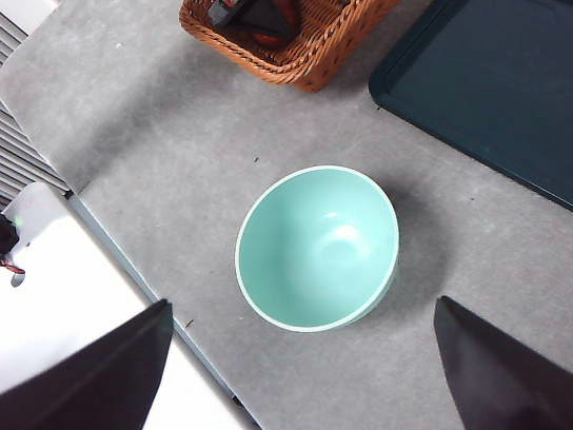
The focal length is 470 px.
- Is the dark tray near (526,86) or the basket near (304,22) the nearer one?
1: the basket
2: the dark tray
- 2: the dark tray
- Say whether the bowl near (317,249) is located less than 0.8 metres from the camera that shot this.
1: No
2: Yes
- 2: Yes
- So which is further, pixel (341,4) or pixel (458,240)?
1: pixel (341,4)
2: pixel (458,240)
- 1: pixel (341,4)
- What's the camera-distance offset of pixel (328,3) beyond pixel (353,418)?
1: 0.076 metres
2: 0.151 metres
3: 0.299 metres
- 2: 0.151 metres
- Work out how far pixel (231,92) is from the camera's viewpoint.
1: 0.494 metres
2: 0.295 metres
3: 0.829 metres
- 1: 0.494 metres
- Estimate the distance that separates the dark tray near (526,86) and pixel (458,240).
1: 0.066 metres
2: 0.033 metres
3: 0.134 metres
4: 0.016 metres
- 3: 0.134 metres
